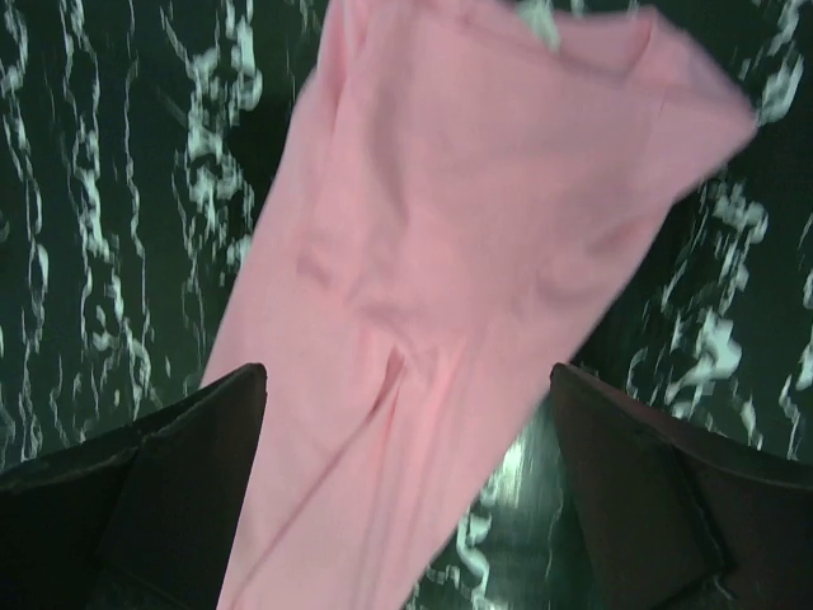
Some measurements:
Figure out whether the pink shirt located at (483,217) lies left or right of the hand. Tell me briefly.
I'd say right.

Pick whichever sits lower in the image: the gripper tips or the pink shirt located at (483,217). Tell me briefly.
In the image, the gripper tips appear lower than the pink shirt located at (483,217).

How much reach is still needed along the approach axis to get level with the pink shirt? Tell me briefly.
0.164 m in the pointing direction.

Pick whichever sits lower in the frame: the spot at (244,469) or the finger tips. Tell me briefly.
The spot at (244,469) is lower in the frame.

